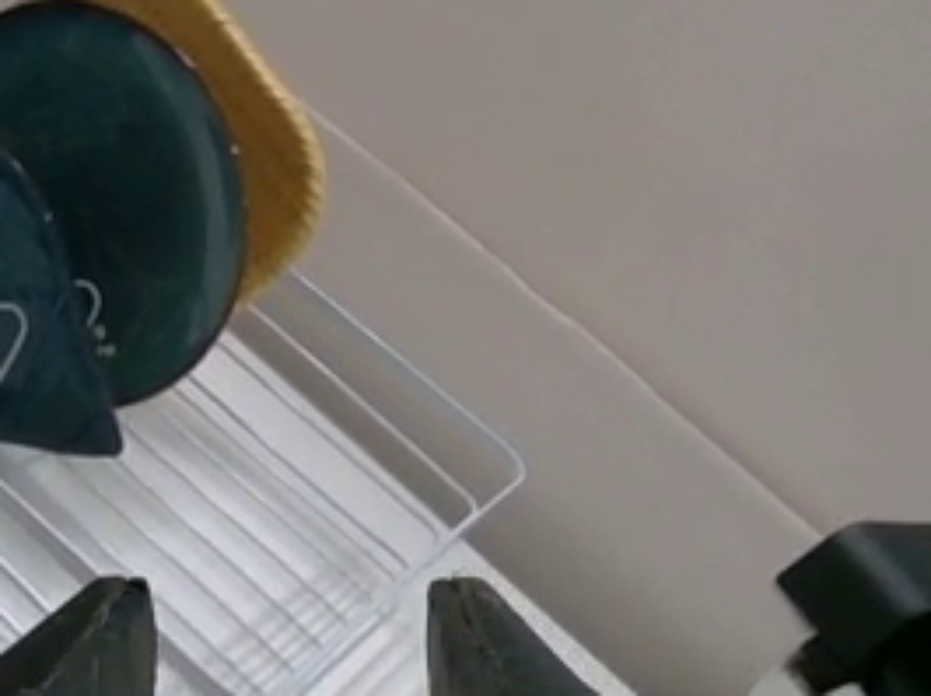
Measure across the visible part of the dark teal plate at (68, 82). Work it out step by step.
Real size ≈ 19.6 cm
Edge pixels: (9, 10), (219, 333)
Size in the image = √((219 − 9)² + (333 − 10)²) = 385 px
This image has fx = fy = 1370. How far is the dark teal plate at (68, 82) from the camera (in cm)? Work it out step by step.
Distance = focal length × real size ÷ size in the image = 1370 × 19.6 ÷ 385 = 69.7 cm
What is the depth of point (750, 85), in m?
0.778
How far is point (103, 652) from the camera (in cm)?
11.9
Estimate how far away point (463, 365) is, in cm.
91.7
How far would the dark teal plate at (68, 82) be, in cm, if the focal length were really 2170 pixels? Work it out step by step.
Distance = focal length × real size ÷ size in the image = 2170 × 19.6 ÷ 385 = 110.5 cm
